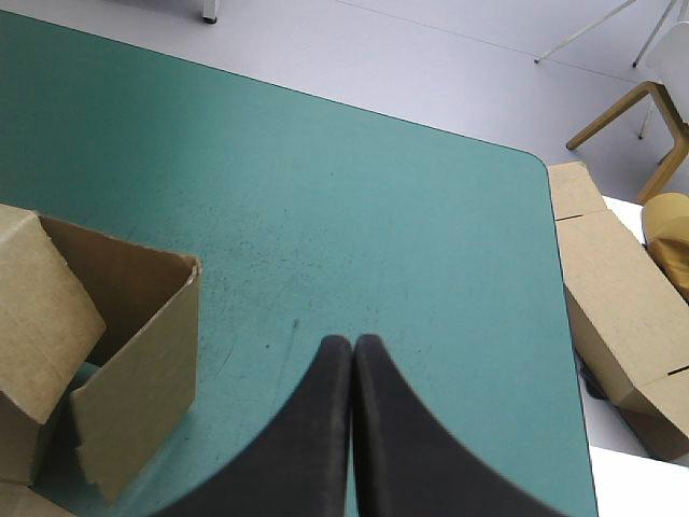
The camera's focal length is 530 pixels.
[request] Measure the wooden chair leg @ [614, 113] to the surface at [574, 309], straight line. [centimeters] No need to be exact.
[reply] 163 centimeters.
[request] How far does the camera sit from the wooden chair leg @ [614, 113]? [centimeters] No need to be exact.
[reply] 214 centimeters.
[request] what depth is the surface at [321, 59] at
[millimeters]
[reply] 2300 millimeters.
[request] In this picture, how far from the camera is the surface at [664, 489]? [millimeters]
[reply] 625 millimeters.
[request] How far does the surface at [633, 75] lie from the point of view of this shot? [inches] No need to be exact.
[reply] 111 inches.
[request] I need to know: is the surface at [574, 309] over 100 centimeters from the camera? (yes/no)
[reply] No.
